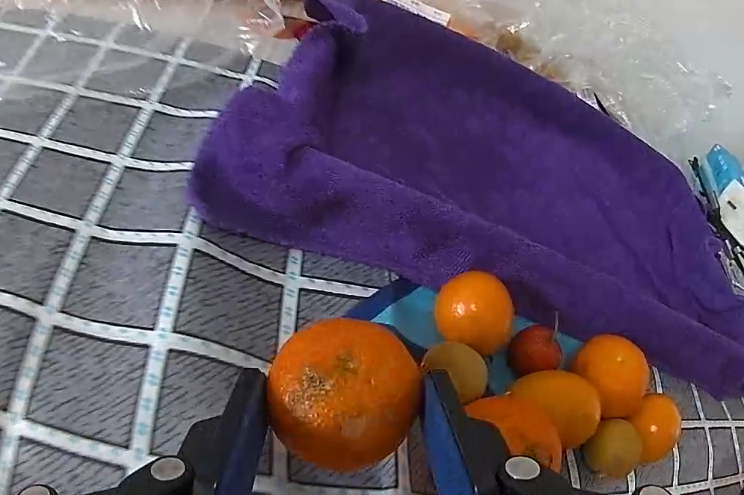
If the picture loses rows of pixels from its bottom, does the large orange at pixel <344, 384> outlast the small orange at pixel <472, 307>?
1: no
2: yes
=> 1: no
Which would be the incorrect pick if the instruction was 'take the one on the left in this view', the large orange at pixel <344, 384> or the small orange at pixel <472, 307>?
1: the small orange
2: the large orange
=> 1: the small orange
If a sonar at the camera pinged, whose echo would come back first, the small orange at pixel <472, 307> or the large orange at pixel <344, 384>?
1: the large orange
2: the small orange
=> 1: the large orange
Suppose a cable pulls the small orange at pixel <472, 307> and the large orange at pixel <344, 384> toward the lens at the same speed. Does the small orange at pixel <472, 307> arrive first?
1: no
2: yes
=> 1: no
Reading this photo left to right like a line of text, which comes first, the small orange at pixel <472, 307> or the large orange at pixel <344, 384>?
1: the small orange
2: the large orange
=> 2: the large orange
